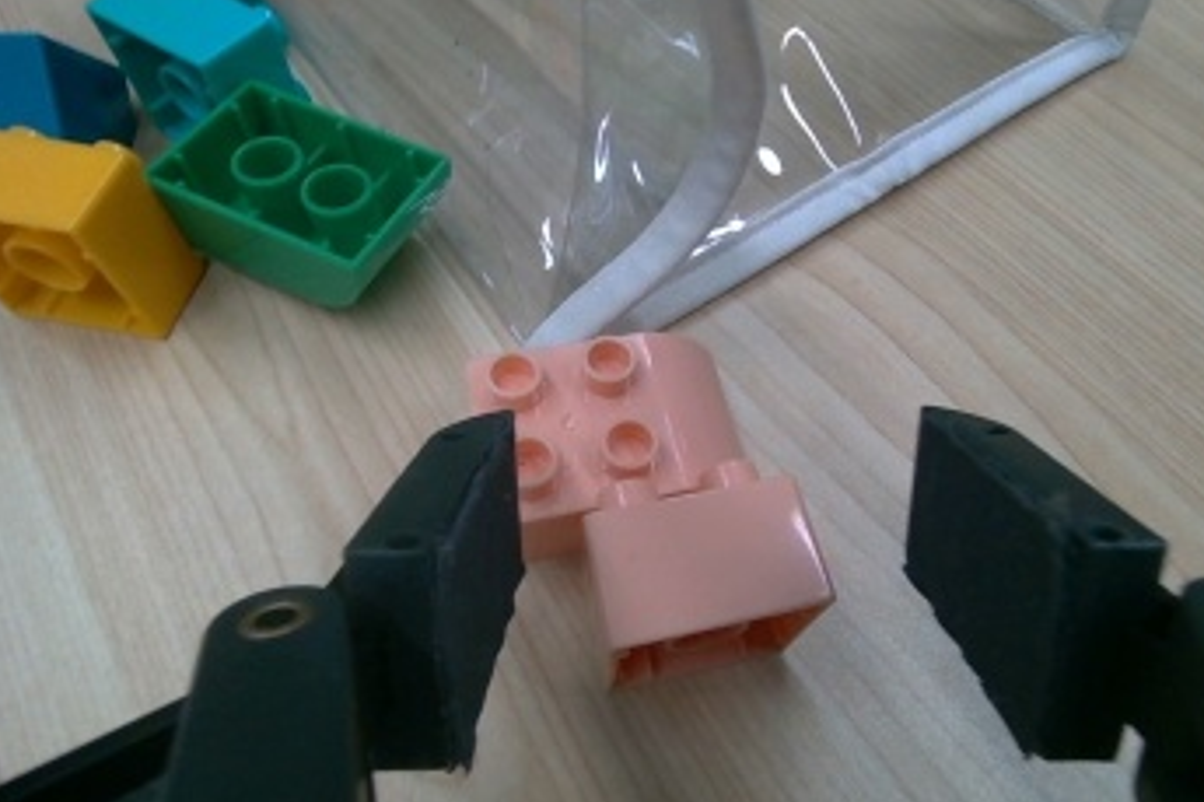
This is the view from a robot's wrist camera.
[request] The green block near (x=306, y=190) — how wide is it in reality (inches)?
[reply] 1.9 inches
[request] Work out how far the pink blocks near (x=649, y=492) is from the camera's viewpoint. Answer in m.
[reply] 0.121 metres
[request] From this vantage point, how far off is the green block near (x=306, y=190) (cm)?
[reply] 14.2 centimetres
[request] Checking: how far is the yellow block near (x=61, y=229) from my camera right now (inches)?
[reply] 4.9 inches
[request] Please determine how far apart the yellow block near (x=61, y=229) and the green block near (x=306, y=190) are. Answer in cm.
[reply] 3.9 centimetres
